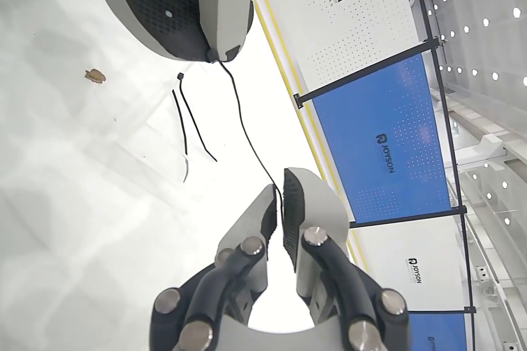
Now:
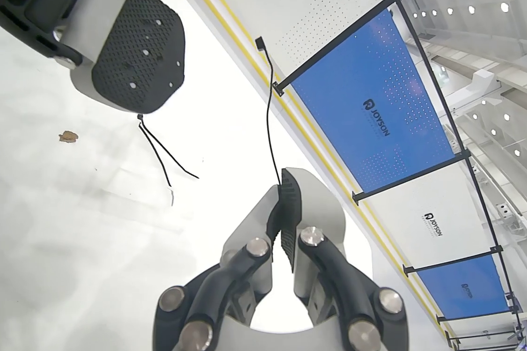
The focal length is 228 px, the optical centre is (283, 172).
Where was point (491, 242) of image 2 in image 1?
[466, 302]
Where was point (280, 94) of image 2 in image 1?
[299, 106]
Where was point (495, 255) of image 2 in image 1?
[468, 315]
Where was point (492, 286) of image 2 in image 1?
[456, 345]
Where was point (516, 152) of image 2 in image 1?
[506, 220]
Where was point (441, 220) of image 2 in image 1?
[423, 268]
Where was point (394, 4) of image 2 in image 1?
[429, 51]
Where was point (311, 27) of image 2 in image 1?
[343, 51]
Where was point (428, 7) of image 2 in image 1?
[455, 64]
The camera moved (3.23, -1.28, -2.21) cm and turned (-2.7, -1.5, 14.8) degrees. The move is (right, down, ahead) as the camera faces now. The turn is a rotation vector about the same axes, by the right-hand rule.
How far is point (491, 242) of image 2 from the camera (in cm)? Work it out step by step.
Match in image 1: (466, 302)
Lens distortion: too large to triangulate
Depth by eye ~ 240.5 cm
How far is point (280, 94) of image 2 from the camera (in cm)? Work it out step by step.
Match in image 1: (299, 106)
Lens distortion: small
Corrected for the turn = (299, 106) rotated by (2.7, 1.5, -14.8) degrees = (286, 91)
Shift in x = 286 - 280 = 6 px, too small to triangulate
Depth by eye ~ 203.6 cm
